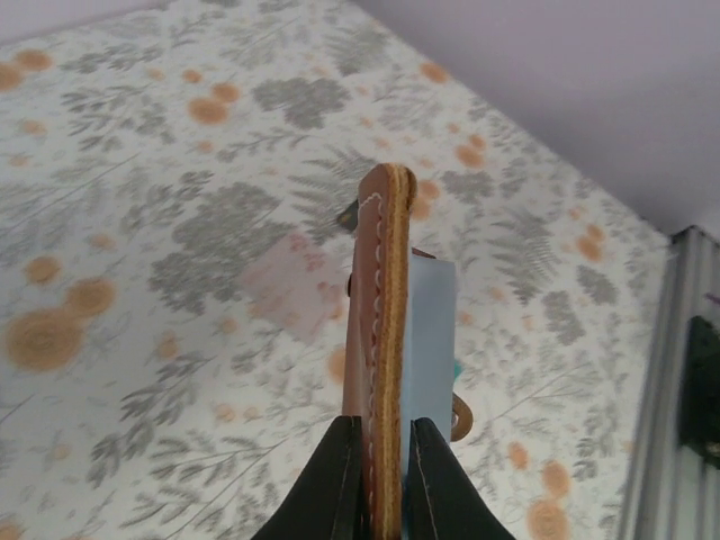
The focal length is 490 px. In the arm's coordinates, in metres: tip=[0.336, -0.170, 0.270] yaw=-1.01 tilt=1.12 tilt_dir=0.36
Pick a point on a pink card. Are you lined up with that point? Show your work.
Pink card: pixel (295, 280)
Where the gripper would land, going straight down: below the image
Gap right in the image ~ 0.021 m
Gap up in the image ~ 0.221 m
Image right, in the arm's axes = (cos(yaw), sin(yaw)) = (cos(-1.01), sin(-1.01)) = (0.532, -0.847)
Image up, in the arm's axes = (-sin(yaw), cos(yaw)) = (0.847, 0.532)
Move = gap right * image right + gap up * image up = 0.021 * (0.532, -0.847) + 0.221 * (0.847, 0.532) = (0.198, 0.100) m
Goal = tip + move = (0.336, -0.170) + (0.198, 0.100) = (0.534, -0.070) m
Distance to move = sqrt(0.198**2 + 0.100**2) = 0.222 m
Lined up (within 0.02 m)? 0.222 >= 0.02, so no
